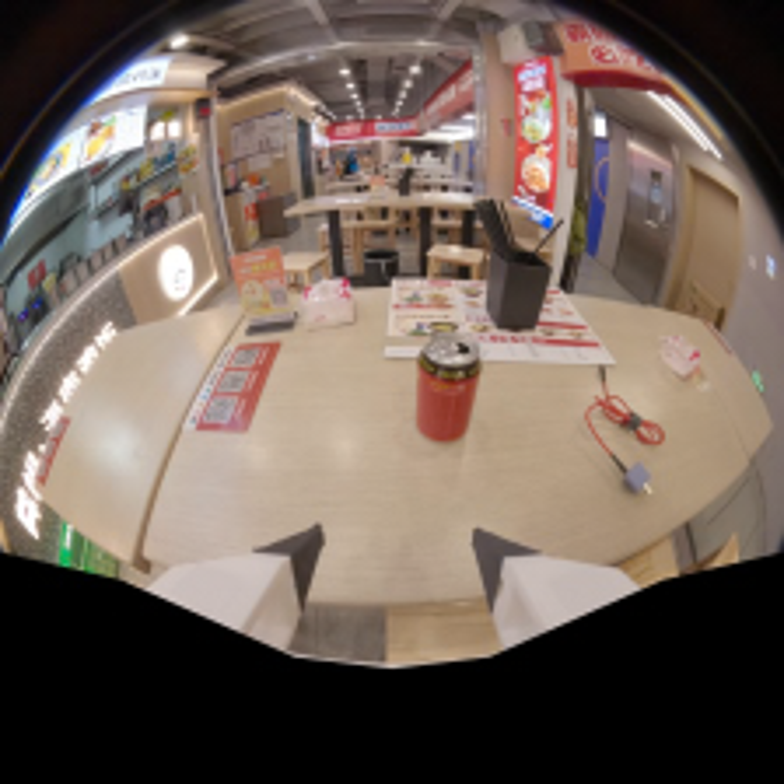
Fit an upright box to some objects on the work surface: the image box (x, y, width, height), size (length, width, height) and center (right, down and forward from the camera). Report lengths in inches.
1. red soda can: [416, 332, 64, 109], [2.3, 2.0, 4.4], [2.2, 0.2, 12.7] in

